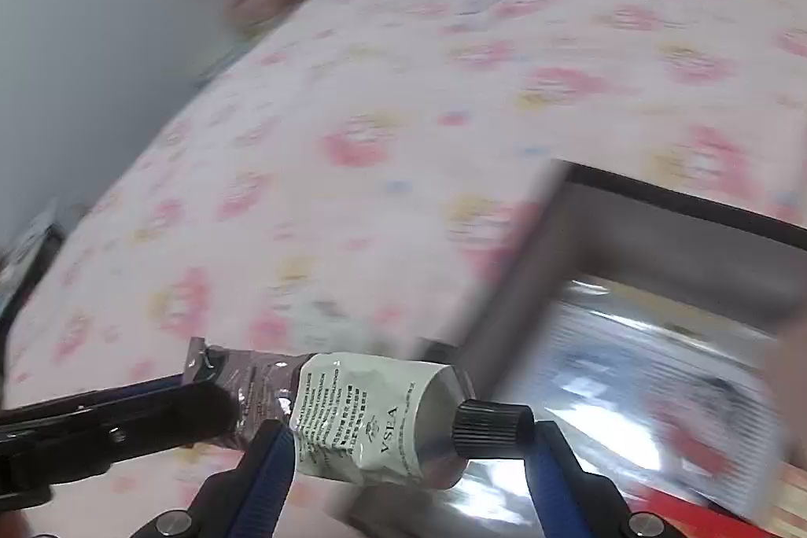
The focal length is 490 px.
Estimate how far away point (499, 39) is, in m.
0.572
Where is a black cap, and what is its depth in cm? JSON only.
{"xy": [484, 429], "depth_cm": 10.2}
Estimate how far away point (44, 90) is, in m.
1.399
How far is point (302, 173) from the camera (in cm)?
53.0
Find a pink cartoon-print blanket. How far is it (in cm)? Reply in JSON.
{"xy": [571, 35], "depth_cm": 51.7}
